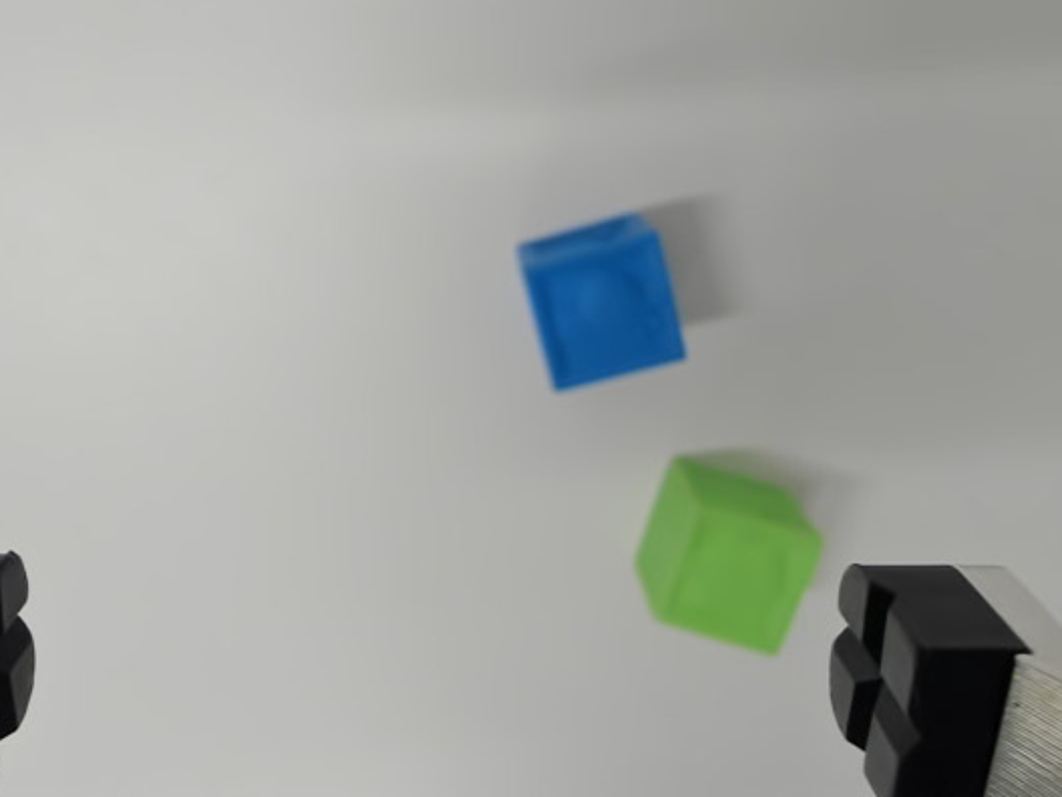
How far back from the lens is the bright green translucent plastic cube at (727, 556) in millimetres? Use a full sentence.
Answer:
From the viewpoint of this photo, the bright green translucent plastic cube at (727, 556) is 421 millimeters away.
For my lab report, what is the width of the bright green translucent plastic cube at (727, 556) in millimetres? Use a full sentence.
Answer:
The bright green translucent plastic cube at (727, 556) is approximately 72 millimeters in width.
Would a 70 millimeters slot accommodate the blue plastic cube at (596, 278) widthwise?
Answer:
Yep
